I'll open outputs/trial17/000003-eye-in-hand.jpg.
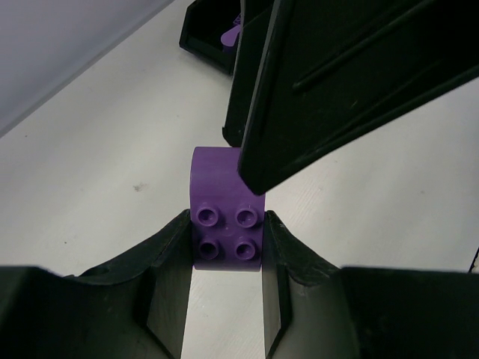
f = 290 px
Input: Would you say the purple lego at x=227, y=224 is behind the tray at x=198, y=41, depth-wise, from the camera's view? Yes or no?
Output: No.
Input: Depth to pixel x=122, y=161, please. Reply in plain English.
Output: Somewhere near 46 cm.
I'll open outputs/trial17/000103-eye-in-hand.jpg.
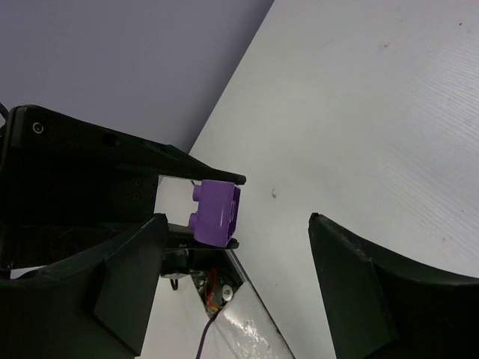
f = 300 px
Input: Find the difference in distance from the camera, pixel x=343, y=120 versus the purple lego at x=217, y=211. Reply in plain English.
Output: By about 28 cm.
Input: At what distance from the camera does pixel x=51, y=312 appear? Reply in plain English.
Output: The depth is 6 cm.
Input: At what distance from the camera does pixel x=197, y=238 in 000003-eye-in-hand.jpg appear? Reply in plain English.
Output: It's 13 cm away.
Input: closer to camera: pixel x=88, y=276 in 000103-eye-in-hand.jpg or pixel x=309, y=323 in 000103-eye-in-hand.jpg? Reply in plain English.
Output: Pixel x=88, y=276 in 000103-eye-in-hand.jpg, by the look of it.
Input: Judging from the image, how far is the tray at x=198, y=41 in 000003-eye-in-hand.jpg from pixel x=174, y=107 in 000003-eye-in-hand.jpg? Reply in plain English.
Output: My estimate is 13 cm.
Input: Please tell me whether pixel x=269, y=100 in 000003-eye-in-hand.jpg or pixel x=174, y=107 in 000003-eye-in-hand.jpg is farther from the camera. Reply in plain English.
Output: Probably pixel x=174, y=107 in 000003-eye-in-hand.jpg.
